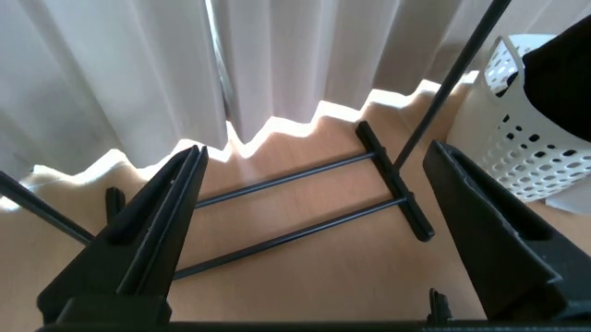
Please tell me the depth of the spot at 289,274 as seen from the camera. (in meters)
0.739

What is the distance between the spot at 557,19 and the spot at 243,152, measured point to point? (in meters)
1.146

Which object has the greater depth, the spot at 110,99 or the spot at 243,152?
spot at 243,152

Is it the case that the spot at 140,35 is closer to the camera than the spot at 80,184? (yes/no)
Yes

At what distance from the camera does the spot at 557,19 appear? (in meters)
1.013

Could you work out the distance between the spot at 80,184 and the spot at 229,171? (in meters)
0.415

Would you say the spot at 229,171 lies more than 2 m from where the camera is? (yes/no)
No

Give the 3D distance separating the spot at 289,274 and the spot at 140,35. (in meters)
0.623

